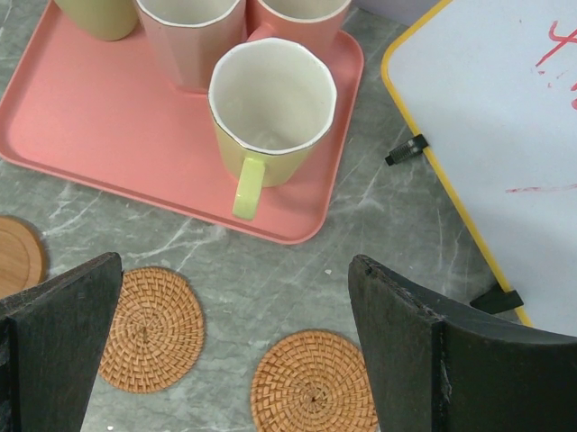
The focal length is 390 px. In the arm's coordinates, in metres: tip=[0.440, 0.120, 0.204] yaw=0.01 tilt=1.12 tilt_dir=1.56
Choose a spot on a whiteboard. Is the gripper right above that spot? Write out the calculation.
Whiteboard: at (504, 90)
Spot straight below the gripper: (235, 291)
Gap right in the image ~ 0.201 m
Gap up in the image ~ 0.143 m
Image right, in the arm's axes = (cos(yaw), sin(yaw)) = (cos(0.01), sin(0.01)) = (1.000, 0.010)
Image up, in the arm's axes = (-sin(yaw), cos(yaw)) = (-0.010, 1.000)
Move = gap right * image right + gap up * image up = 0.201 * (1.000, 0.010) + 0.143 * (-0.010, 1.000) = (0.200, 0.145) m
Target = tip + move = (0.440, 0.120) + (0.200, 0.145) = (0.640, 0.265) m
Length of the move = sqrt(0.200**2 + 0.145**2) = 0.247 m
Lined up (within 0.02 m)? 0.247 >= 0.02, so no
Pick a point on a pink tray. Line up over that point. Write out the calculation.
Pink tray: at (95, 123)
Spot straight below the gripper: (235, 291)
Gap right in the image ~ -0.130 m
Gap up in the image ~ 0.150 m
Image right, in the arm's axes = (cos(yaw), sin(yaw)) = (cos(0.01), sin(0.01)) = (1.000, 0.010)
Image up, in the arm's axes = (-sin(yaw), cos(yaw)) = (-0.010, 1.000)
Move = gap right * image right + gap up * image up = -0.130 * (1.000, 0.010) + 0.150 * (-0.010, 1.000) = (-0.132, 0.149) m
Target = tip + move = (0.440, 0.120) + (-0.132, 0.149) = (0.308, 0.269) m
Length of the move = sqrt((-0.132)**2 + 0.149**2) = 0.199 m
Lined up before the move (within 0.02 m)? 0.199 >= 0.02, so no
